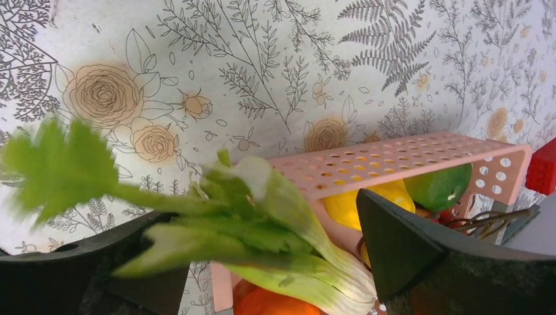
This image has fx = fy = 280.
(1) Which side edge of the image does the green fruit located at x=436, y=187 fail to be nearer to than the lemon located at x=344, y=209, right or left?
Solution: Left
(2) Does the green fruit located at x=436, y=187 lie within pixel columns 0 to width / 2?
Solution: No
